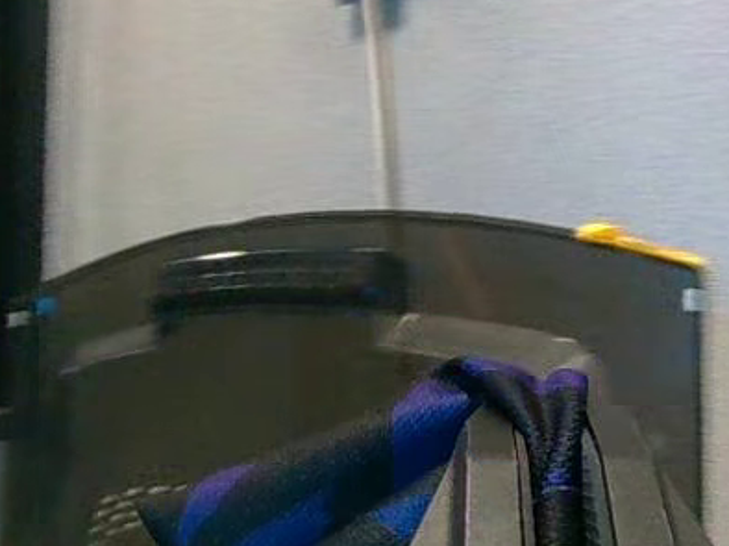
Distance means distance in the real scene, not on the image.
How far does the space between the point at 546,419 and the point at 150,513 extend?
69 millimetres

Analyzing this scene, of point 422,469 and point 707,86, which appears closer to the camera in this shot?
point 422,469

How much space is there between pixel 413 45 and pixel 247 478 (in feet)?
1.54

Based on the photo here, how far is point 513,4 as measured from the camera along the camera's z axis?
497mm

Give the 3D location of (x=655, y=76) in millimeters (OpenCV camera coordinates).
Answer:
(173, -117, 434)

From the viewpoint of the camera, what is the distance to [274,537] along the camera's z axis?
110mm

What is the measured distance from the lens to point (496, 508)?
77 mm

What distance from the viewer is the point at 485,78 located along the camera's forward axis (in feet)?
1.66

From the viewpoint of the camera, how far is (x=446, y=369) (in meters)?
0.11

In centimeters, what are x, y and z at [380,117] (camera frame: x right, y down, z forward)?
(1.3, -11.3, 55.3)

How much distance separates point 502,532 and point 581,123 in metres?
0.42

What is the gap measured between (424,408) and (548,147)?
1.291 ft

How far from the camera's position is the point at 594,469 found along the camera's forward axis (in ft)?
0.28

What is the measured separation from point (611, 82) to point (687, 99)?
0.05m

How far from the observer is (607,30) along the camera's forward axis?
456 mm

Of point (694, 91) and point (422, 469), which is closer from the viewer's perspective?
point (422, 469)

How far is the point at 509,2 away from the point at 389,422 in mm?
451

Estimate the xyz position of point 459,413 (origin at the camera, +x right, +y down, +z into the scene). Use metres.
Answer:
(0.013, 0.019, 0.102)

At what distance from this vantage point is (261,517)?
11.3cm

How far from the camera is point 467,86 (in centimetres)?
51.2
